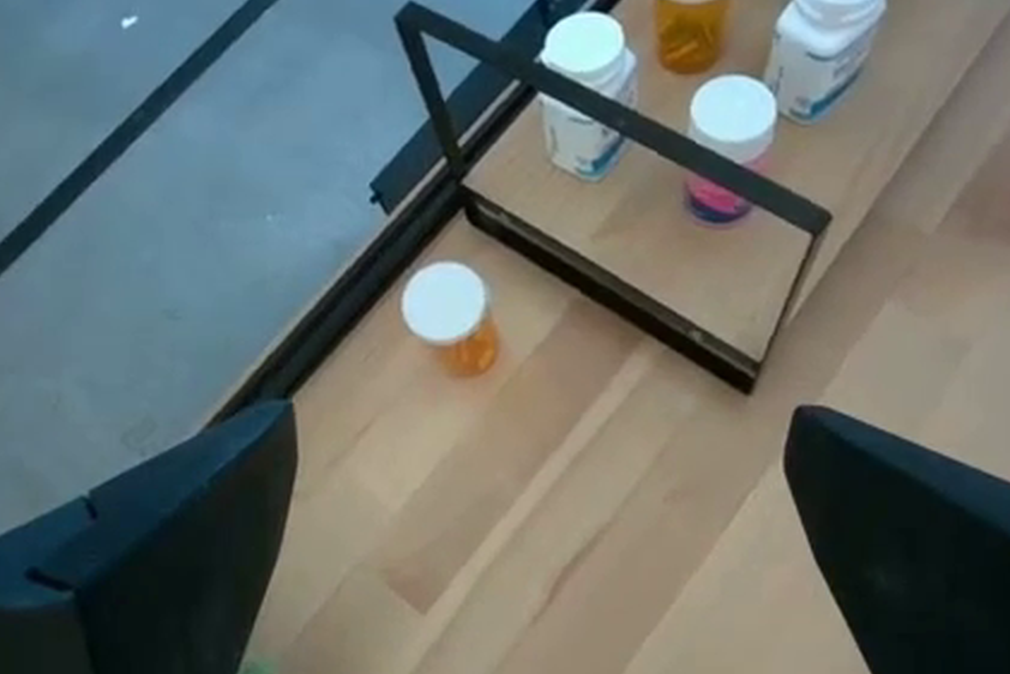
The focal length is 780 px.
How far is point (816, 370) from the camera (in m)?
0.420
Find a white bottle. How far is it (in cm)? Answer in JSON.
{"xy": [826, 29], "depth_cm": 37.8}
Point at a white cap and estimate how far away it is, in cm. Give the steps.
Location: (447, 286)
Edges: (443, 262), (443, 344)
Size in pixels = 344 − 262 = 82 px
True size ≈ 4.5 cm
Depth = focal length × true size ÷ size in pixels = 780 × 4.5 ÷ 82 = 42.8 cm
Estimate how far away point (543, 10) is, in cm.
97.4
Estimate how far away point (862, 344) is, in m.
0.422
